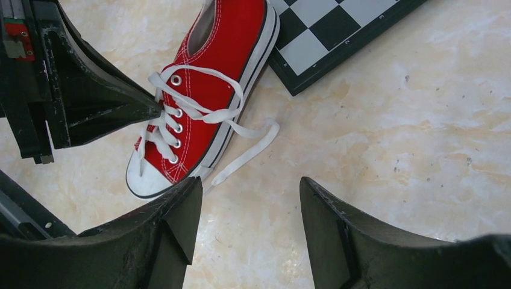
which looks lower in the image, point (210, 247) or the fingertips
point (210, 247)
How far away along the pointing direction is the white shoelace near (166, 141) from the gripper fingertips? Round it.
roughly 9 centimetres
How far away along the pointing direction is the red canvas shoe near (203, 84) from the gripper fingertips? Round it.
roughly 11 centimetres
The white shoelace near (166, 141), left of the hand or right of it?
left
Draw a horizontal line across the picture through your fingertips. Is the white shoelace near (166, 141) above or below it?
above
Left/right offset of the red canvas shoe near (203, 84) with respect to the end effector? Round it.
left 4 centimetres
